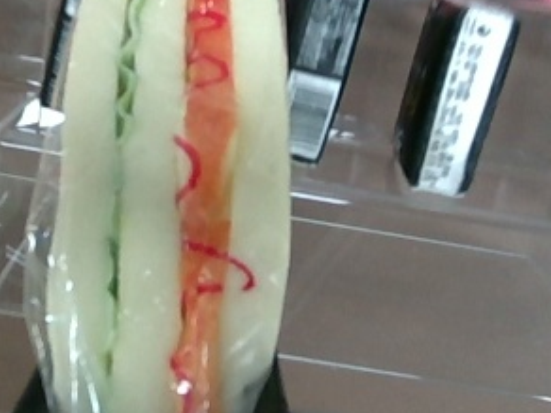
How far are point column 253, row 129 and the sandwich near column 165, row 234 from each other in millimetres? A rough figure will do. Answer: 27 millimeters
Is the sandwich near column 165, row 234 further back in the scene than point column 400, row 295? Yes or no? Answer: no
Not the pixel distance, the real one: how far is point column 378, row 291 from point column 134, row 104 in millimetres? A rough figure will do. Answer: 341 millimeters
please estimate depth for point column 480, row 342
Answer in millimetres. A rough figure will do. Answer: 469 millimeters
How far away from the viewer does point column 440, row 87 sit in millimetres? A rough figure will do. Answer: 280 millimeters
Could you estimate how far point column 134, row 104 is from the camera in millimetres? A rough figure will do. Answer: 140 millimeters
